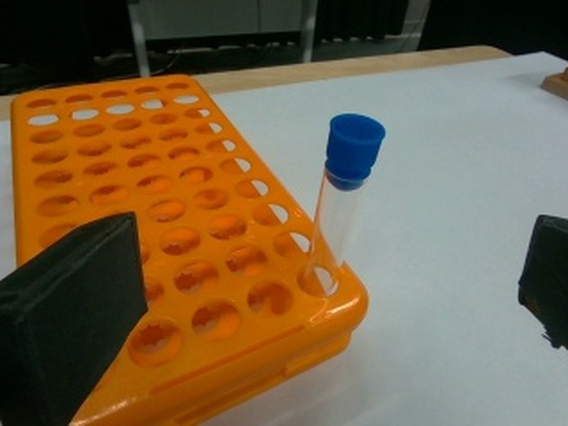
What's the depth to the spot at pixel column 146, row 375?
~12.8 cm.
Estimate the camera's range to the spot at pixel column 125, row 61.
~193.3 cm.
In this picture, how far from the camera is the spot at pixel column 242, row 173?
~22.0 cm.
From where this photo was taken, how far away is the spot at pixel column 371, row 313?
~20.9 cm.
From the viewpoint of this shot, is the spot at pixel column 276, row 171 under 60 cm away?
Yes.
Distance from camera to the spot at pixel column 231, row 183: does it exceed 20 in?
No.
